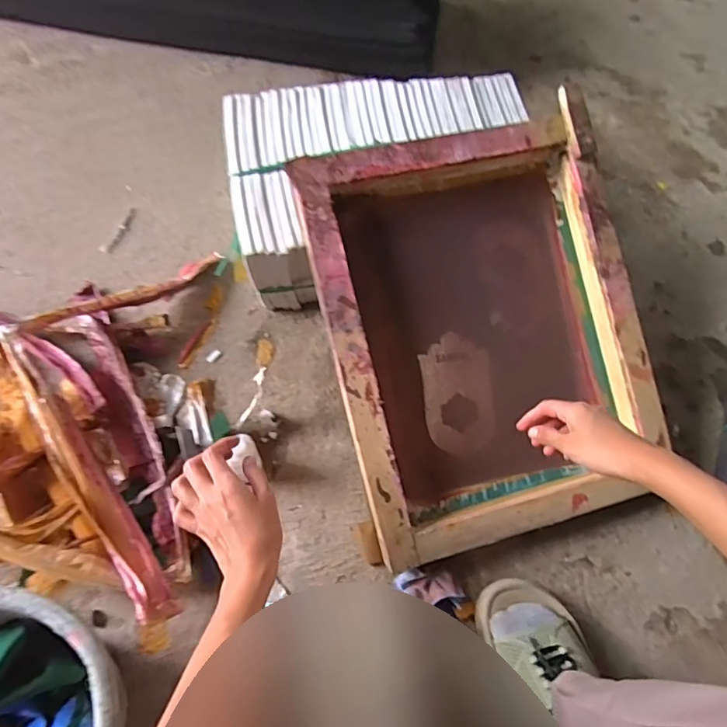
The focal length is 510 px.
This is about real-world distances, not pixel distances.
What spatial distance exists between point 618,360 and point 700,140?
0.56 metres

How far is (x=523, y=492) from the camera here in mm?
616

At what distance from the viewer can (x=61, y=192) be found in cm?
79.8

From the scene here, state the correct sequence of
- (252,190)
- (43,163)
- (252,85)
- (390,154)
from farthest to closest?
(252,85) > (43,163) > (252,190) > (390,154)

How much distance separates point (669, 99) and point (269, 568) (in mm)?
1111

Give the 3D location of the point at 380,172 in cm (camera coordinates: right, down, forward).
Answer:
(1.9, -21.9, 58.1)

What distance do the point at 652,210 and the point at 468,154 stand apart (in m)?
0.43

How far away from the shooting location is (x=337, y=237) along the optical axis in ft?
1.86

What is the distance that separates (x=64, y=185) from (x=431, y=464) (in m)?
0.71

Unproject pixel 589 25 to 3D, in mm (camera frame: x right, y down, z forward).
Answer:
(491, -734, 1099)

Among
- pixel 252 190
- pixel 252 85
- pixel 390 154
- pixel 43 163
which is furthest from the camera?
pixel 252 85

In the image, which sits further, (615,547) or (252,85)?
(252,85)

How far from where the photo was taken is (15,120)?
0.85m

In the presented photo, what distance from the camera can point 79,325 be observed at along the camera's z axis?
26.52 inches

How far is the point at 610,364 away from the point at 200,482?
0.51 metres

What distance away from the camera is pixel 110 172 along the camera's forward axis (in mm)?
825

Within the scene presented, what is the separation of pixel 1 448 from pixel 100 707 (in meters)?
0.37

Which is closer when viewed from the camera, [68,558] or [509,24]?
[68,558]

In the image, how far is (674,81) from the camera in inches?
39.03

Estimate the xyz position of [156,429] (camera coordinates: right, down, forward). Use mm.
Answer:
(-253, 81, 618)

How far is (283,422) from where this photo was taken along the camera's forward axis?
0.66 m

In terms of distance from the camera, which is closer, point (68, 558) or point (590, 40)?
point (68, 558)

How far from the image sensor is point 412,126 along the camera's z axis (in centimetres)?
69.6
